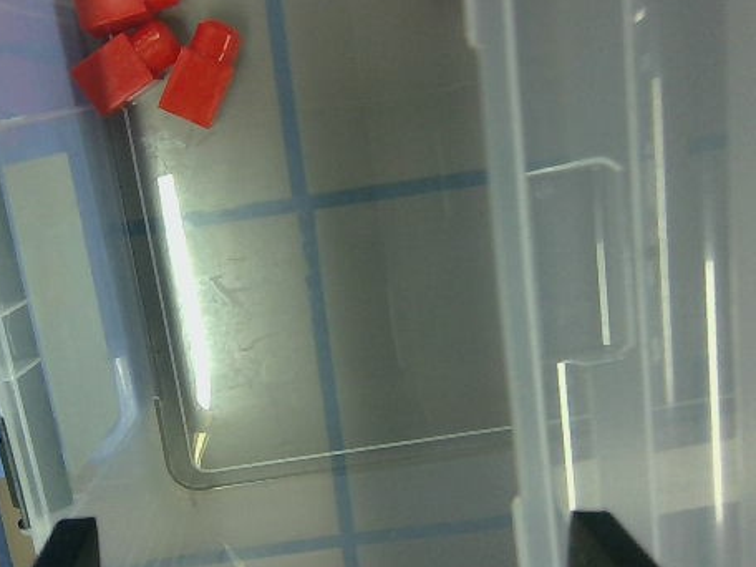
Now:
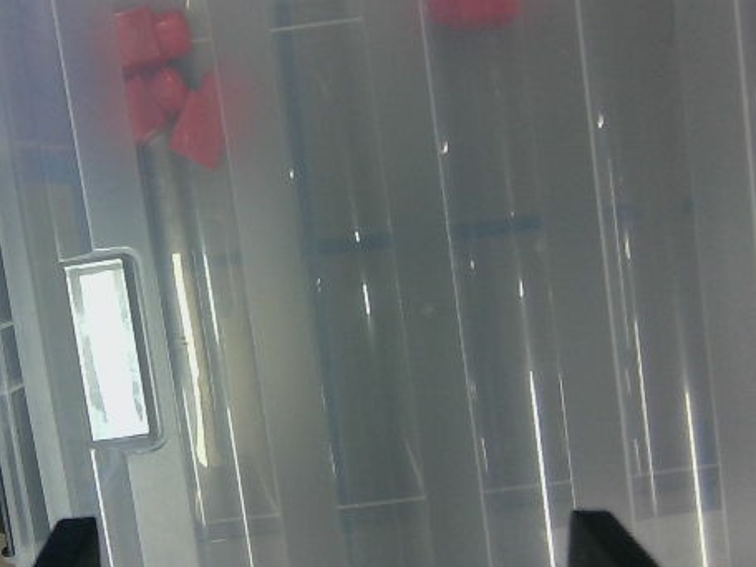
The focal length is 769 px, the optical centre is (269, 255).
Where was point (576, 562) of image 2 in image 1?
on the gripper
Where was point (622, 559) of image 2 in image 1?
on the gripper
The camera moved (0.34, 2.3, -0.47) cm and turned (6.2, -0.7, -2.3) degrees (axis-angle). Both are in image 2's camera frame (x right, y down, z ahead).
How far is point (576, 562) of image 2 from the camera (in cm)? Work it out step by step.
In image 1: it moves with the camera, so can't triangulate
Depth ≈ 14.2 cm
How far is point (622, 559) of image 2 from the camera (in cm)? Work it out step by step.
In image 1: it moves with the camera, so can't triangulate
Depth ≈ 12.4 cm
